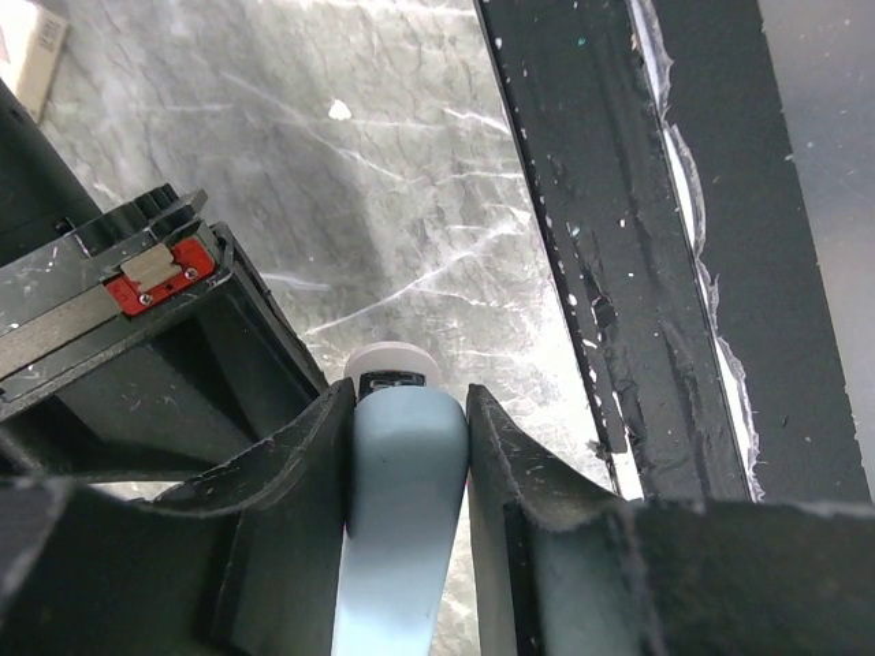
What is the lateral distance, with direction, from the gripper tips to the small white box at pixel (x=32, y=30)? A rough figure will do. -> 0.17 m to the left or so.
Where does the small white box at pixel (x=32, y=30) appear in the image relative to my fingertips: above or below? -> The small white box at pixel (x=32, y=30) appears above the fingertips in the image.
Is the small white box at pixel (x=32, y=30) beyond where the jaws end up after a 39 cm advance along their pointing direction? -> No.
